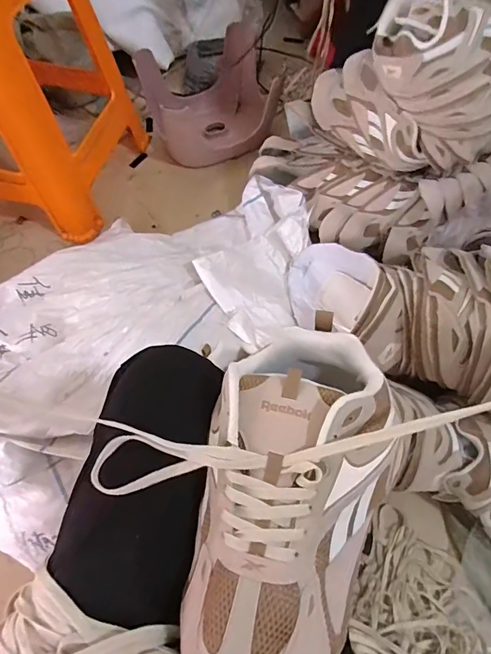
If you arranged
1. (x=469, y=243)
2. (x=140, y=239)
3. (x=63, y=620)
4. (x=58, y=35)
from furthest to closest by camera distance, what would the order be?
(x=58, y=35), (x=140, y=239), (x=469, y=243), (x=63, y=620)

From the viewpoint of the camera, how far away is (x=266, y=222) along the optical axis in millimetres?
894

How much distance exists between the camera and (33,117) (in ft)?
2.49

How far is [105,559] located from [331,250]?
637 millimetres

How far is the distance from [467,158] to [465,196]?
2.47 inches

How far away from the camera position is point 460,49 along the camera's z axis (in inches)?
20.99

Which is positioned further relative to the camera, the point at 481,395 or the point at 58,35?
the point at 58,35

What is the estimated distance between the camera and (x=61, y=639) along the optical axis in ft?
0.92

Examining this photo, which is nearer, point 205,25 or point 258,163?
point 258,163

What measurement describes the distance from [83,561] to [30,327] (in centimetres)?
51.1

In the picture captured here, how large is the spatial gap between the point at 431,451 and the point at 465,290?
22.8cm

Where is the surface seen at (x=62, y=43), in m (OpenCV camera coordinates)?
(-0.463, -0.715, 1.051)

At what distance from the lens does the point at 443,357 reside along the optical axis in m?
0.58

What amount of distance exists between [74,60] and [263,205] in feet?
2.27

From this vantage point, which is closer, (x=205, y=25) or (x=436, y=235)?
(x=436, y=235)

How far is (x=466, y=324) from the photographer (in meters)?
0.55

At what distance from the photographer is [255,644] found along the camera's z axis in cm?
26.1

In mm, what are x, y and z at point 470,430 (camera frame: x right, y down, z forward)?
(318, 147, 588)

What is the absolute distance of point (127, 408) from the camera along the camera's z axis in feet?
1.26

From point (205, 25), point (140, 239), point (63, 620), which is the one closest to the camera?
point (63, 620)

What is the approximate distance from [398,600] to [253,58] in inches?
45.06

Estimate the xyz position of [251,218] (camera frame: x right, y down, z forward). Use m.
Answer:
(0.014, -0.235, 0.903)

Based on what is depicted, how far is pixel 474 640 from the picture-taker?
585 mm
